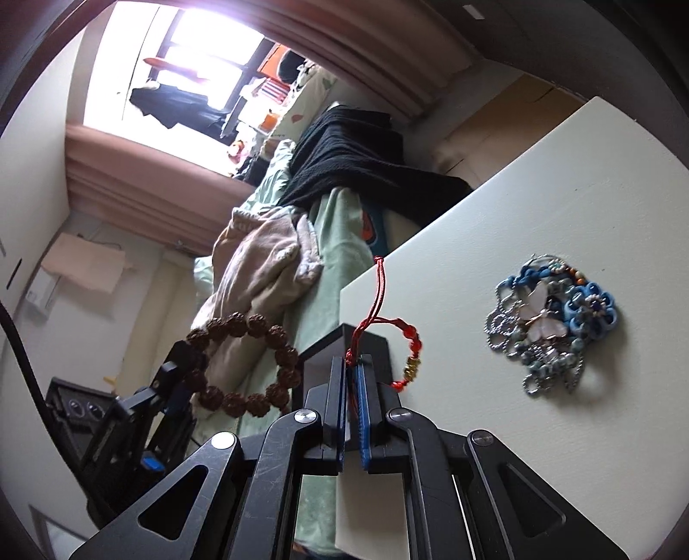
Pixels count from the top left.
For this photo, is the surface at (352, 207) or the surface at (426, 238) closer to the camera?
The surface at (426, 238)
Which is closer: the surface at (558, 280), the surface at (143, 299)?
The surface at (558, 280)
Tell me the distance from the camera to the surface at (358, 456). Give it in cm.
Around 24.8 cm
